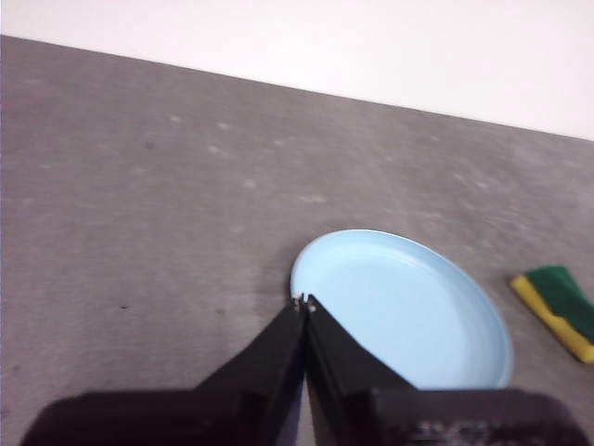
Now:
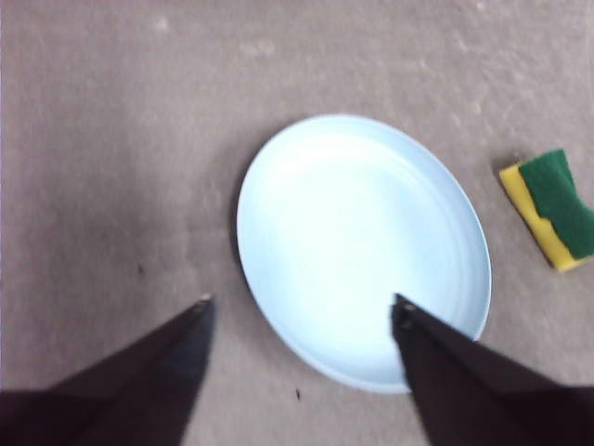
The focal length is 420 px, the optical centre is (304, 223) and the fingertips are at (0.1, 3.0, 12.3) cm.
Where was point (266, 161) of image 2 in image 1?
[315, 249]
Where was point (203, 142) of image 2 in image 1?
[271, 244]
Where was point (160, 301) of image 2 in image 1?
[230, 333]
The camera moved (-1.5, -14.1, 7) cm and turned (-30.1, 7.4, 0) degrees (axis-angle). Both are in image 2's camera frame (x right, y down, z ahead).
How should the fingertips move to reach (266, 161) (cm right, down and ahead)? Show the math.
In image 1: (315, 249)
Lens distortion: small
Without the rotation = (315, 249) rotated by (30.1, -7.4, 0) degrees = (257, 12)
Shift in y = 12 - 161 = -149 px
Pixels from centre = 12 - 223 = -211 px
Depth = (focal length * move down - pixels from centre * move ahead) / shift = (420 * (-14.1) - (-211) * 7) / (-149) = (-5922 - (-1477)) / (-149) = -4445 / (-149) = 29.8 cm
Right of the camera = (x - centre x) * depth / focal length = (266 - 304) * 29.8 / 420 = -2.7 cm
Down from the camera = (y - centre y) * depth / focal length = (161 - 223) * 29.8 / 420 = -4.4 cm
From the fingertips = (right, down, depth) - fingertips = (-2.7, -4.4, 29.8) - (0.1, 3.0, 12.3) = (-2.8, -7.4, 17.5) cm
Would the fingertips close on that exact spot? no
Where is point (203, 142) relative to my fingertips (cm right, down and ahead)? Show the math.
In image 1: (271, 244)
Lens distortion: small
Without the rotation = (271, 244) rotated by (30.1, -7.4, 0) degrees = (207, 4)
Shift in y = 4 - 142 = -138 px
Pixels from centre = 4 - 223 = -219 px
Depth = (focal length * move down - pixels from centre * move ahead) / shift = (420 * (-14.1) - (-219) * 7) / (-138) = (-5922 - (-1533)) / (-138) = -4389 / (-138) = 31.8 cm
Right of the camera = (x - centre x) * depth / focal length = (203 - 304) * 31.8 / 420 = -7.6 cm
Down from the camera = (y - centre y) * depth / focal length = (142 - 223) * 31.8 / 420 = -6.1 cm
From the fingertips = (right, down, depth) - fingertips = (-7.6, -6.1, 31.8) - (0.1, 3.0, 12.3) = (-7.7, -9.1, 19.5) cm
Would the fingertips close on that exact spot? no
